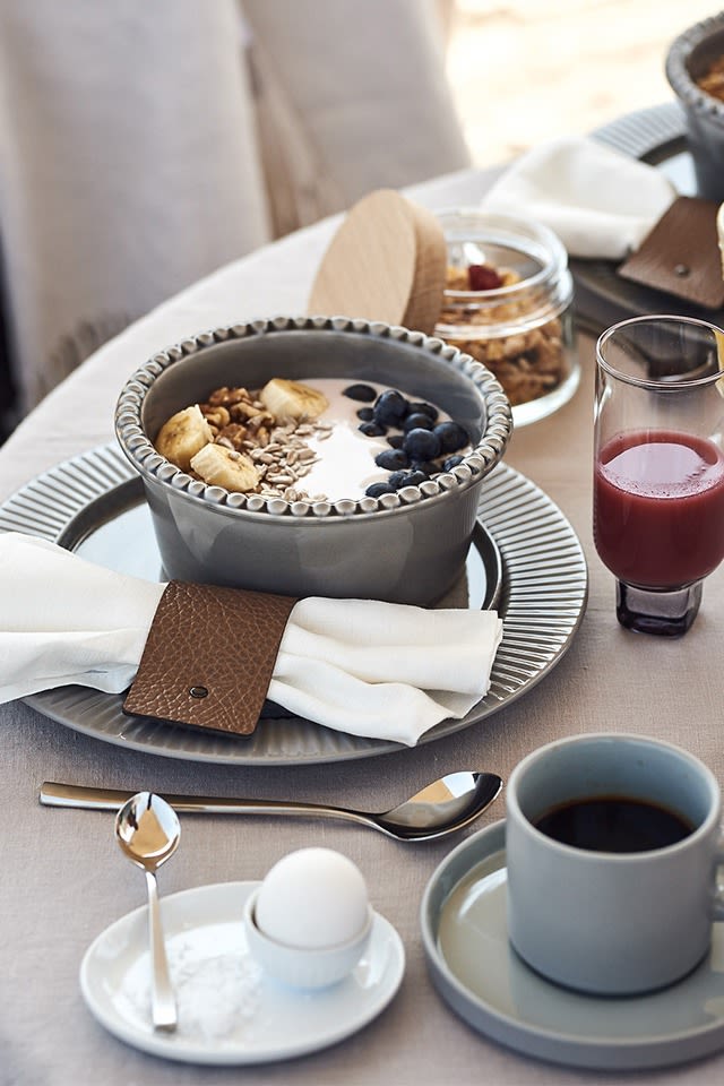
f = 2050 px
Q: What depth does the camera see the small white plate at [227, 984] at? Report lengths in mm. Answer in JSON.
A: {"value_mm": 811}
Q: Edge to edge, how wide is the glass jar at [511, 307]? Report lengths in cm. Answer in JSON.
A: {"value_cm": 8.6}
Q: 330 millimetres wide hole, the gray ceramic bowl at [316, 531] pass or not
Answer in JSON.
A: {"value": true}
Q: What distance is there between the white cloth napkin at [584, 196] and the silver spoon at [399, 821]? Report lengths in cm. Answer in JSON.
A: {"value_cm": 59.5}
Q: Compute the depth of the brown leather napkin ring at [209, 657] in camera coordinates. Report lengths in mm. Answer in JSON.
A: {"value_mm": 949}
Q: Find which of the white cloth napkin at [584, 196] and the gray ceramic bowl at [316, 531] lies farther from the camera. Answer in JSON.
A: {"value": "white cloth napkin"}
